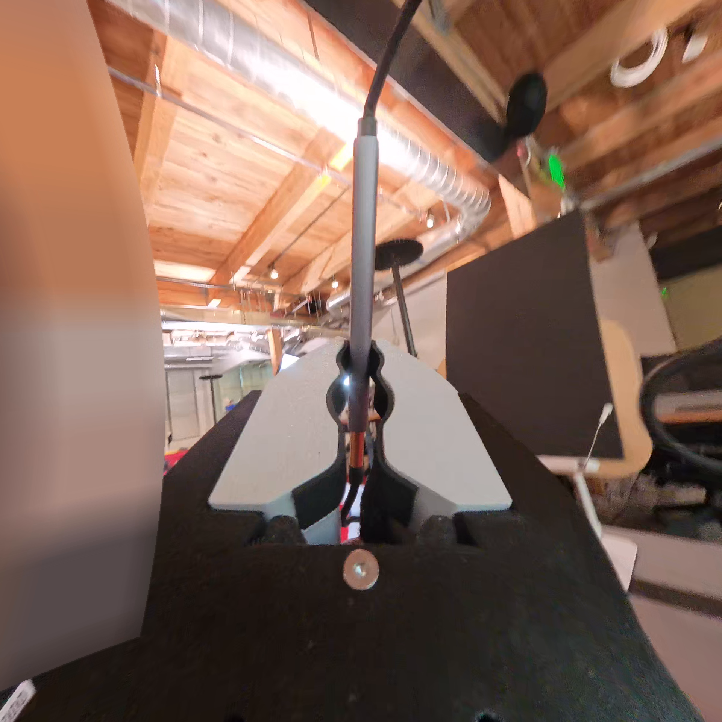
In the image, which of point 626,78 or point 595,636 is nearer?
point 595,636

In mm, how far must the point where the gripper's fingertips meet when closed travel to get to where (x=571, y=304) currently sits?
521

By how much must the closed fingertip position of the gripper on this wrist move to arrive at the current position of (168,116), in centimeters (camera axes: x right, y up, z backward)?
(-128.3, 161.9, -187.3)

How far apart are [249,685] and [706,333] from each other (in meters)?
7.379

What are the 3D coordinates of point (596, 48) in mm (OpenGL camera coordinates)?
(1760, 2329, -2259)

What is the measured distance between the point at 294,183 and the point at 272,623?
11.957 feet

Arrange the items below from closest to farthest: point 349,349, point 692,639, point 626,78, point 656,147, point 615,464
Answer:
point 349,349 → point 692,639 → point 615,464 → point 626,78 → point 656,147

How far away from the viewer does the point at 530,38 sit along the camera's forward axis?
228.7 cm

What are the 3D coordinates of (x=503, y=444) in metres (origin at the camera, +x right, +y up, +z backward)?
(0.037, -0.022, -0.078)

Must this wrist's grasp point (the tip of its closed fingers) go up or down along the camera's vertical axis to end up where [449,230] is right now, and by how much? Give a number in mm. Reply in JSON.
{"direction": "up", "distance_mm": 1485}

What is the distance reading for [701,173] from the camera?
13.634 ft

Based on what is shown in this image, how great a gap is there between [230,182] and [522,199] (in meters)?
2.845

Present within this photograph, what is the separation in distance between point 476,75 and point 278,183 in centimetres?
204.8

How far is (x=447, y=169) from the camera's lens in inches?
96.65

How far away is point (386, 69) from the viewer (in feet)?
0.324

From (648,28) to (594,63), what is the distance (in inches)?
11.57

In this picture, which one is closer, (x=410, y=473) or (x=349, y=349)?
(x=410, y=473)

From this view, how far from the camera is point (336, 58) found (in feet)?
7.121

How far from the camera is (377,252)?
1.876 m

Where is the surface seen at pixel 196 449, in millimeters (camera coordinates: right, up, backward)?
(-41, -22, -75)

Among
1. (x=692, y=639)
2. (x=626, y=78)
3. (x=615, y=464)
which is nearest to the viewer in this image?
(x=692, y=639)

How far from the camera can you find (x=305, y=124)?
266.0 centimetres

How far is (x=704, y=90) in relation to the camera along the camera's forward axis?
2.696m

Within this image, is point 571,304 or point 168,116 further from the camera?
point 168,116

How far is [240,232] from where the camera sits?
404.4 centimetres

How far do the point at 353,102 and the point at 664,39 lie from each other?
89.78 inches

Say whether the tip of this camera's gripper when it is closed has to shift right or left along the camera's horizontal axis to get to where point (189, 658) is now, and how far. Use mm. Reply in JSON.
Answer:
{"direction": "left", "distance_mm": 23}
